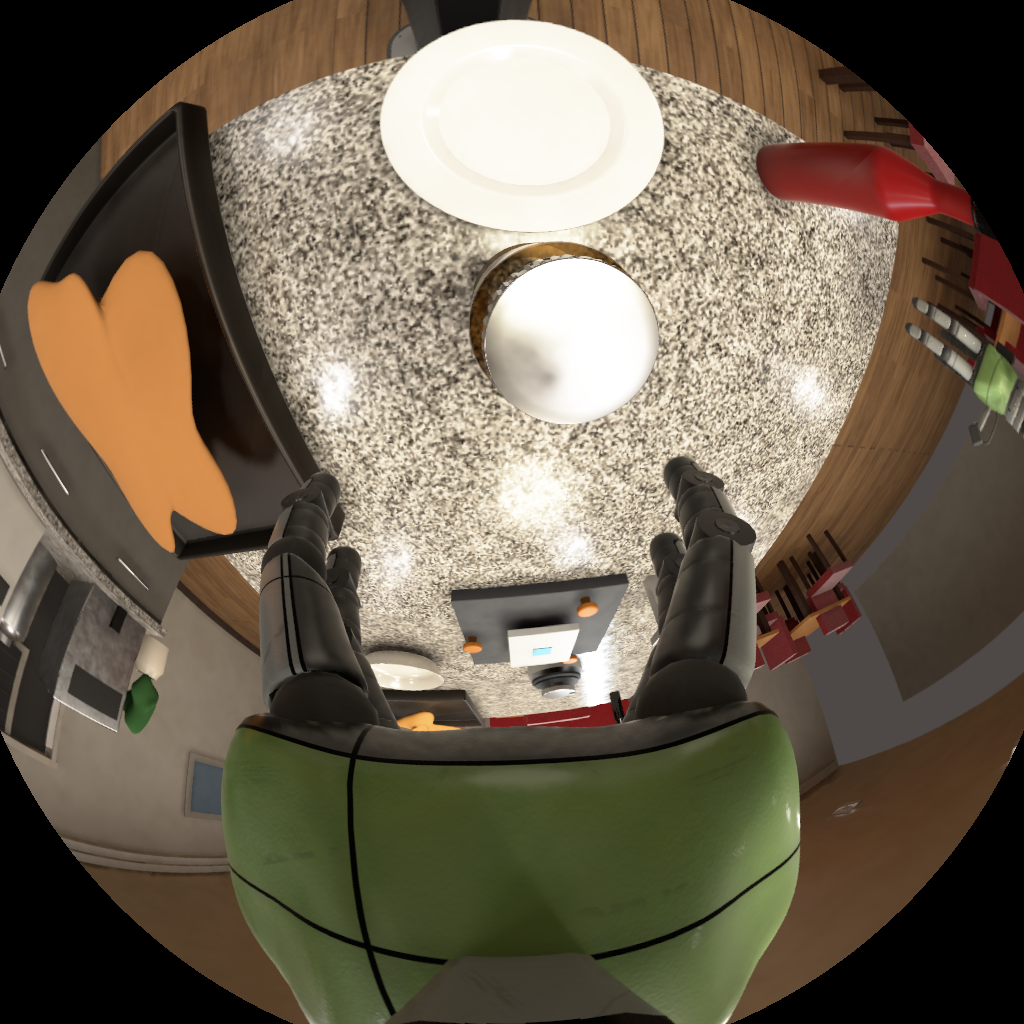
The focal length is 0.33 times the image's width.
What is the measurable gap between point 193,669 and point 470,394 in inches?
159.30

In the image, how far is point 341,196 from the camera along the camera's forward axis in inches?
7.38

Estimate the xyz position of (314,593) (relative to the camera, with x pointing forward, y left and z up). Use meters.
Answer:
(0.060, 0.041, -0.017)

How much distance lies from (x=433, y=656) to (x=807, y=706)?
20.408 ft

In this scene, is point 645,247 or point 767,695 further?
point 767,695

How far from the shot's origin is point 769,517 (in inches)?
23.26

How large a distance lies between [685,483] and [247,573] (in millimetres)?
810

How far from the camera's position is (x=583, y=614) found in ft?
2.131

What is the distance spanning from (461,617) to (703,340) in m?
0.653

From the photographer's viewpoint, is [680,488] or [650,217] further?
[650,217]

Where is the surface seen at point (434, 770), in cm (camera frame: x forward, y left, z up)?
(2.6, 0.8, -2.6)

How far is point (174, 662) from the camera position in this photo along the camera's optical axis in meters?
1.824

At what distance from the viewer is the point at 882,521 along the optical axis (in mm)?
2638

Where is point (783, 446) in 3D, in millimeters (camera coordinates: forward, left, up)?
(451, -482, 116)

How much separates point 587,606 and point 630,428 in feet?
1.204

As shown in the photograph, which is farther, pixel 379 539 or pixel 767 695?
pixel 767 695

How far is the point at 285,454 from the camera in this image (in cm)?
33.6

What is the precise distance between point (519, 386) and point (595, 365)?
0.046 meters

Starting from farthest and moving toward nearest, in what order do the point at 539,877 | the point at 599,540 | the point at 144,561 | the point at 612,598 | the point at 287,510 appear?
the point at 144,561, the point at 612,598, the point at 599,540, the point at 287,510, the point at 539,877

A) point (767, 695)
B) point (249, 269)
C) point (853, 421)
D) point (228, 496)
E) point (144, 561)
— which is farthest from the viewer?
point (767, 695)

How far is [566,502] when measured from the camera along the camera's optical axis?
1.654ft

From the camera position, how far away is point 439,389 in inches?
14.12

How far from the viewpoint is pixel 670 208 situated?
216 millimetres
